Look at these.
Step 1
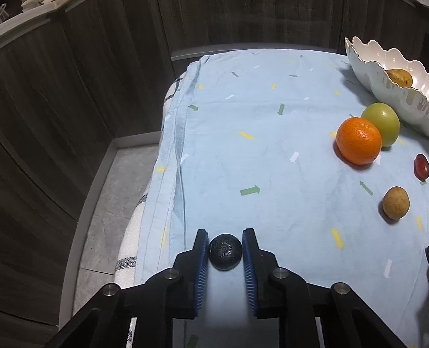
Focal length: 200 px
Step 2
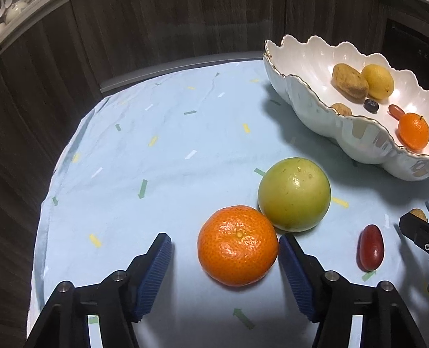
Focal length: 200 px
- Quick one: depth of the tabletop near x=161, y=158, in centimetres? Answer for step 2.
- 17.9 centimetres
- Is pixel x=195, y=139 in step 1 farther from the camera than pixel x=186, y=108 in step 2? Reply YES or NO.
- NO
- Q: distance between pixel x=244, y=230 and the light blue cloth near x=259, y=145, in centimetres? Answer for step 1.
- 8.1 centimetres
